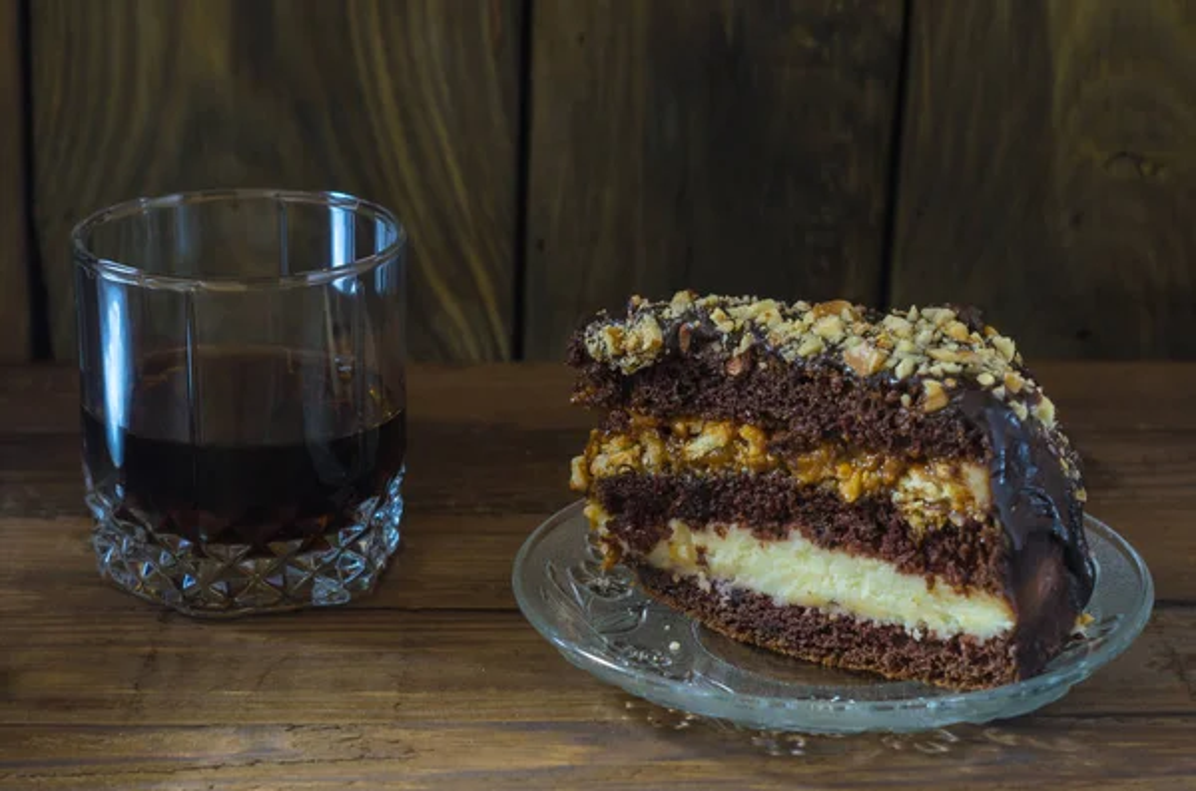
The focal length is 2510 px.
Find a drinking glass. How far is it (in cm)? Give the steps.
Location: (244, 397)
Endpoints: (240, 190), (248, 612)
Size in pixels = sqrt((248 - 240)^2 + (612 - 190)^2) = 422 px
True size ≈ 10.1 cm
Distance = focal length * true size / size in pixels = 2510 * 10.1 / 422 = 60.1 cm
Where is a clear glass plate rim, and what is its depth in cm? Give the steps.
Location: (818, 704)
Endpoints: (525, 614), (1123, 650)
Size in pixels = sqrt((1123 - 525)^2 + (650 - 614)^2) = 599 px
True size ≈ 13.3 cm
Distance = focal length * true size / size in pixels = 2510 * 13.3 / 599 = 55.7 cm
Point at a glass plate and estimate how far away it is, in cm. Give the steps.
Location: (782, 682)
Endpoints: (531, 622), (1111, 658)
Size in pixels = sqrt((1111 - 531)^2 + (658 - 622)^2) = 581 px
True size ≈ 13.4 cm
Distance = focal length * true size / size in pixels = 2510 * 13.4 / 581 = 57.9 cm
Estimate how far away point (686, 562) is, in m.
0.612
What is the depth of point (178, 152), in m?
0.762
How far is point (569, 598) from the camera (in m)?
0.599
